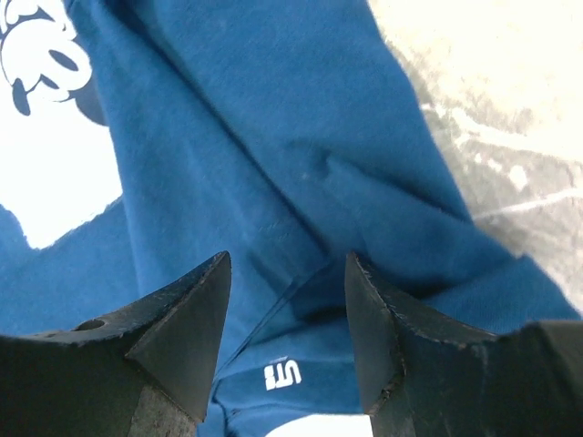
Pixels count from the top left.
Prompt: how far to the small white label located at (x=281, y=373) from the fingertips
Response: Around 7.3 cm, I'd say.

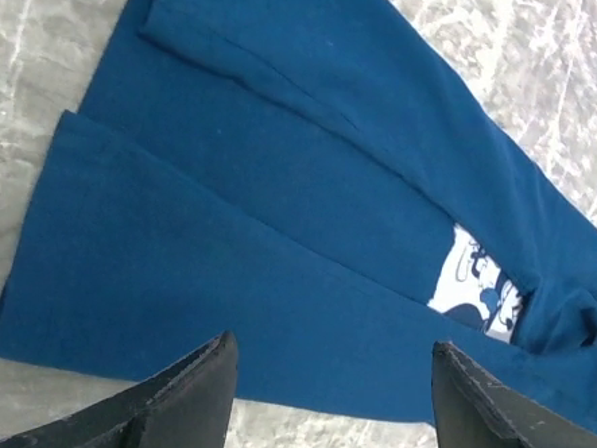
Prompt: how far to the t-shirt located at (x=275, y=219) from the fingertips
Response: Around 16.3 cm, I'd say.

